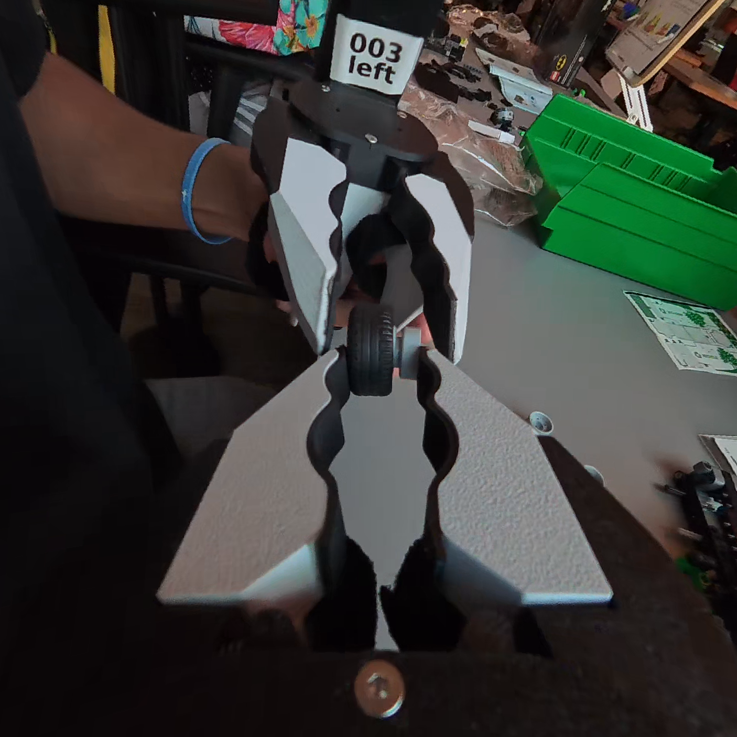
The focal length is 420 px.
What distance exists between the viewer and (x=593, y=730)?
0.139 ft

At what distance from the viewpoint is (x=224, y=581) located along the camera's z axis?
0.064m

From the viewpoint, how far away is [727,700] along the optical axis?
1.85 inches

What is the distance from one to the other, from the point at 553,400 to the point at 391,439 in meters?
0.143

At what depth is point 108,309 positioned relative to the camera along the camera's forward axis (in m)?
0.421

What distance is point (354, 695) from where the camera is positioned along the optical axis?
47 millimetres

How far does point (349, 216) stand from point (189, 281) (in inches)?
8.53

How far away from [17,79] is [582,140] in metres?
0.589

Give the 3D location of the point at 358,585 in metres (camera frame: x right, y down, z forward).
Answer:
(-0.004, 0.100, 0.188)

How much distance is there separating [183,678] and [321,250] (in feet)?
0.397

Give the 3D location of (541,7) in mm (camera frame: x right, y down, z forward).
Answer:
(921, -1898, 2337)

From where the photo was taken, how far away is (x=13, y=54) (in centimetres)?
27.9

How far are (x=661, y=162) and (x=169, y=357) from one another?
1039 millimetres

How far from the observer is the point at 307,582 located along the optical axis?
0.224 feet

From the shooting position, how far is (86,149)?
0.319 metres

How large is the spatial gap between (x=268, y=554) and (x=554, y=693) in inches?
1.76

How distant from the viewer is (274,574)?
0.065m

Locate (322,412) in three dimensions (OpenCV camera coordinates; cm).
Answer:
(-1.1, 1.1, 10.2)
